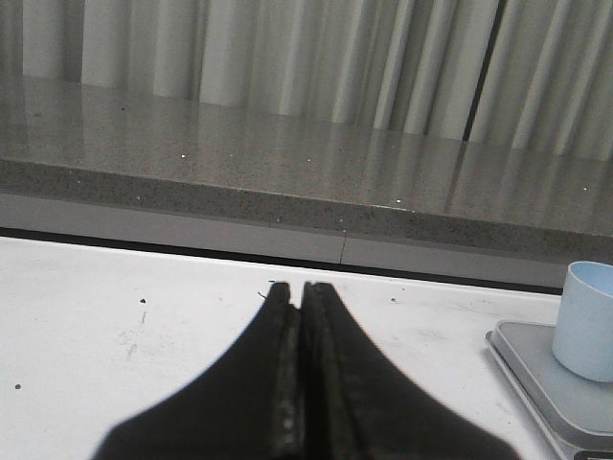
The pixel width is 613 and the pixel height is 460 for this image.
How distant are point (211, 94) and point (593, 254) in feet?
2.725

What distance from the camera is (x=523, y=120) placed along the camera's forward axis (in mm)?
1197

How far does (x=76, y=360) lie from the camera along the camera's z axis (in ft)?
1.265

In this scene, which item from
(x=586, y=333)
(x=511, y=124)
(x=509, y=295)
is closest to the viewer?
(x=586, y=333)

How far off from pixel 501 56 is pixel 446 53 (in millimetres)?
130

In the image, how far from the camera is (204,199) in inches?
22.31

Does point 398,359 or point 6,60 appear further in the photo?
point 6,60

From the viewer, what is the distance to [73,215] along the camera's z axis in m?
0.568

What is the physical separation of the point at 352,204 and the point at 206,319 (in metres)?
0.222

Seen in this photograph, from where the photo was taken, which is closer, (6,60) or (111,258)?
(111,258)

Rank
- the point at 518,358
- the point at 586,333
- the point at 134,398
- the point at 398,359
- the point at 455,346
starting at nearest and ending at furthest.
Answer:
the point at 134,398 < the point at 586,333 < the point at 518,358 < the point at 398,359 < the point at 455,346

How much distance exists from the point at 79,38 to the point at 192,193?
718mm

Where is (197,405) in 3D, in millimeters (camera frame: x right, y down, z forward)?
(-15, 27, 65)

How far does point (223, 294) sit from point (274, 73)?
29.13 inches

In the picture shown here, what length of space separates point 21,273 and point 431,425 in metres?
0.535

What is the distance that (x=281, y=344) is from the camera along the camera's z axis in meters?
0.088

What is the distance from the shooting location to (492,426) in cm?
38.6

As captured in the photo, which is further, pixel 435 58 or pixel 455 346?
pixel 435 58

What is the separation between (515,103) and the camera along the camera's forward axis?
1195 mm

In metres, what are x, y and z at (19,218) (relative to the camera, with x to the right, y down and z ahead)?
(-0.345, 0.012, 0.568)

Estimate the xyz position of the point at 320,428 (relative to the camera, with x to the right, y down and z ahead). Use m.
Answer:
(0.002, 0.035, 0.076)

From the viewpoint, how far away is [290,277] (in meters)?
0.574

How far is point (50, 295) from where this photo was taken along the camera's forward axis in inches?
18.30
